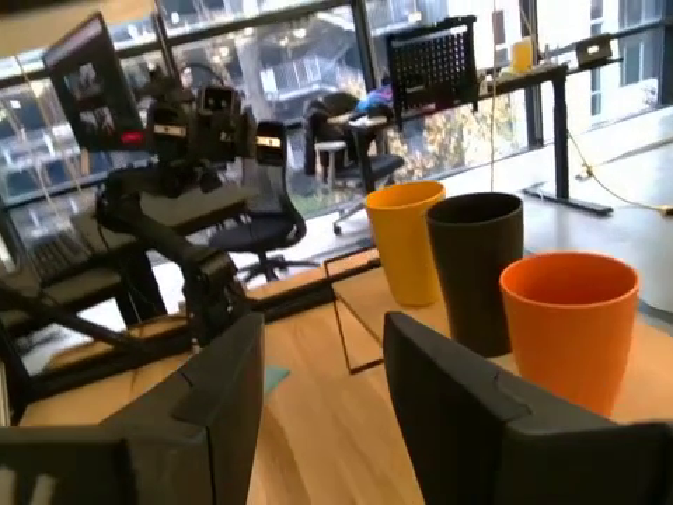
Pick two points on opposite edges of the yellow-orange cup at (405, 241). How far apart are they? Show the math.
True size ≈ 13.5 cm
Endpoints: (405, 184), (405, 305)
Size in the image = 305 - 184 = 121 px
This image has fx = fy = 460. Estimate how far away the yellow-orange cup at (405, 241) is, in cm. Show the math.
Depth = focal length × true size / size in the image = 460 × 13.5 / 121 = 51.3 cm
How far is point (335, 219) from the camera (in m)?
3.729
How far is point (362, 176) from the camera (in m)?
3.190
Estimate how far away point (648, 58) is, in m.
4.355
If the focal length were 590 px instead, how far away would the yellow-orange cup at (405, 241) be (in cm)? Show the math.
Depth = focal length × true size / size in the image = 590 × 13.5 / 121 = 65.8 cm
